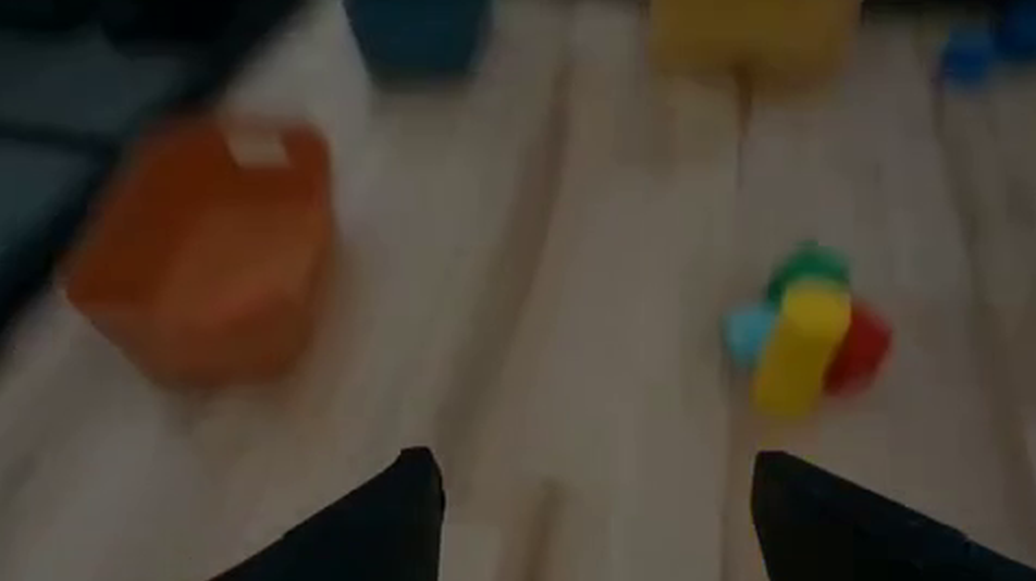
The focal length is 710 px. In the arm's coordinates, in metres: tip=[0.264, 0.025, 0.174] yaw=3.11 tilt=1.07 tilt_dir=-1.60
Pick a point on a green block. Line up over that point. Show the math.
Green block: pixel (817, 264)
Going straight down, the gripper lands: below the picture
Error right in the picture: about 0.129 m
Error up in the picture: about 0.224 m
Picture right, in the arm's axes = (cos(yaw), sin(yaw)) = (cos(3.11), sin(3.11)) = (-1.000, 0.032)
Picture up, in the arm's axes = (-sin(yaw), cos(yaw)) = (-0.032, -1.000)
Move = error right * picture right + error up * picture up = 0.129 * (-1.000, 0.032) + 0.224 * (-0.032, -1.000) = (-0.136, -0.220) m
Goal = tip + move = (0.264, 0.025) + (-0.136, -0.220) = (0.128, -0.195) m
Length of the move = sqrt((-0.136)^2 + (-0.220)^2) = 0.259 m
Lined up before the move (within 0.02 m)? 0.259 >= 0.02, so no
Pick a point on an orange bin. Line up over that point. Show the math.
Orange bin: pixel (203, 253)
Going straight down, the gripper lands: below the picture
Error right in the picture: about -0.209 m
Error up in the picture: about 0.257 m
Picture right, in the arm's axes = (cos(yaw), sin(yaw)) = (cos(3.11), sin(3.11)) = (-1.000, 0.032)
Picture up, in the arm's axes = (-sin(yaw), cos(yaw)) = (-0.032, -1.000)
Move = error right * picture right + error up * picture up = -0.209 * (-1.000, 0.032) + 0.257 * (-0.032, -1.000) = (0.201, -0.264) m
Goal = tip + move = (0.264, 0.025) + (0.201, -0.264) = (0.465, -0.239) m
Length of the move = sqrt(0.201^2 + (-0.264)^2) = 0.332 m
Lined up before the move (within 0.02 m)? 0.332 >= 0.02, so no
